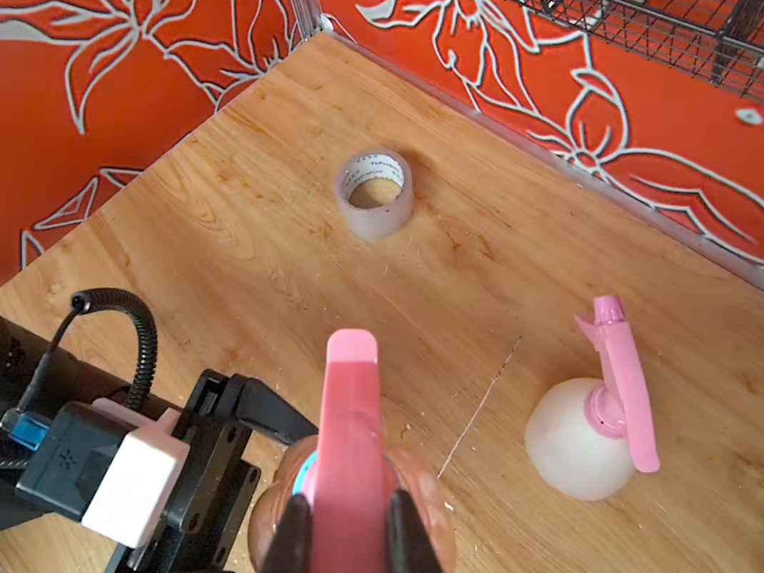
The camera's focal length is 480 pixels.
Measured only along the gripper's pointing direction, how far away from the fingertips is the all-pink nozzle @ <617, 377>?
About 15.4 centimeters
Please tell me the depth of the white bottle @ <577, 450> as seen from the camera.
About 33.7 centimeters
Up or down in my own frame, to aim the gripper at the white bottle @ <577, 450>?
Down
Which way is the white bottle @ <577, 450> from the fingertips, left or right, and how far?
Right: 15.8 centimeters
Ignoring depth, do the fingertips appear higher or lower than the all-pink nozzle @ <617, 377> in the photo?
Lower
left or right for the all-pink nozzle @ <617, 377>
Right
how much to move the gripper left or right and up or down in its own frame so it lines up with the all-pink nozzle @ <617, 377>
Right: 15.2 centimeters, then down: 9.9 centimeters
